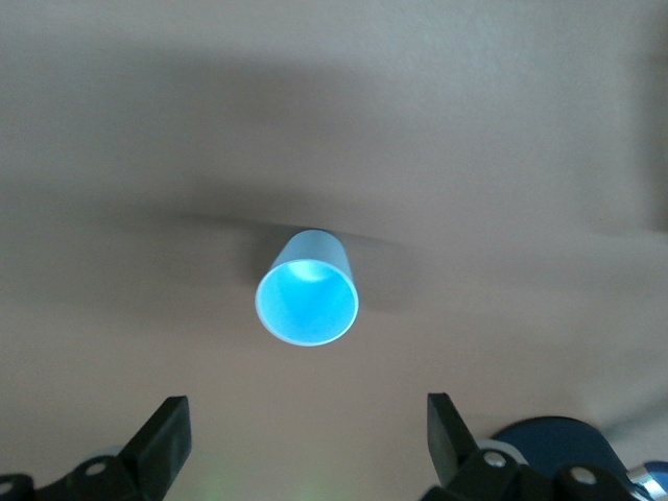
Is the empty cup left or right of the robot hand?
Answer: left
If the hand keeps moving straight where it points, how far until the fingertips are level with the empty cup?
Answer: 22 cm
